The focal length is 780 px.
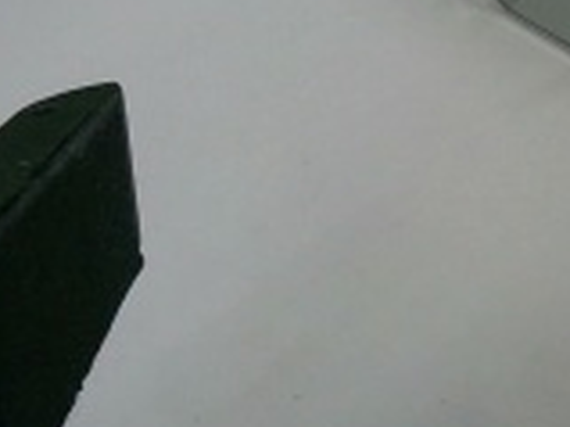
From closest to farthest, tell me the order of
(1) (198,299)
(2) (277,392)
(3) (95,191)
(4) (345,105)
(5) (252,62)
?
1. (3) (95,191)
2. (2) (277,392)
3. (1) (198,299)
4. (4) (345,105)
5. (5) (252,62)

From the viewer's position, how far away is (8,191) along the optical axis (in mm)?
81

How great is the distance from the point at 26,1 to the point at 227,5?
0.281 feet

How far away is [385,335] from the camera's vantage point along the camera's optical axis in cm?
18.5

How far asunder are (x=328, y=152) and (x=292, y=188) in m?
0.016

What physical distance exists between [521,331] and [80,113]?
0.394 feet

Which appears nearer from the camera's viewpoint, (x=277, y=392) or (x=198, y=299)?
(x=277, y=392)

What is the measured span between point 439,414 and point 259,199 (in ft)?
0.264

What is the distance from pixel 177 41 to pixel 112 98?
179 mm

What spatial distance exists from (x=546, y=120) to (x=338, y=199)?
0.064m

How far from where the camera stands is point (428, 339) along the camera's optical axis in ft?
0.596

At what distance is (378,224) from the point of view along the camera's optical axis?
8.10 inches

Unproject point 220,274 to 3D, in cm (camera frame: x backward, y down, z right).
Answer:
(-20.7, 1.6, -1.6)

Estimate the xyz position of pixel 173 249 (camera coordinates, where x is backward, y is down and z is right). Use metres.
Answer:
(-0.215, 0.009, -0.029)

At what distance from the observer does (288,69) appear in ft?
0.830

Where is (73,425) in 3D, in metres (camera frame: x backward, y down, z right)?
(-0.189, 0.049, -0.048)

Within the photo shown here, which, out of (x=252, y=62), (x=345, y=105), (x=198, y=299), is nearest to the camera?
(x=198, y=299)

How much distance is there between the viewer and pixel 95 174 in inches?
3.75

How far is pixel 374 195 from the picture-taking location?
0.212 meters

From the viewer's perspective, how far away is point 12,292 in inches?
3.09

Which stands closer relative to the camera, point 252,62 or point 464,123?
point 464,123

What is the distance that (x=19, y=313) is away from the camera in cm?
8.0

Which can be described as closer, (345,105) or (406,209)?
(406,209)
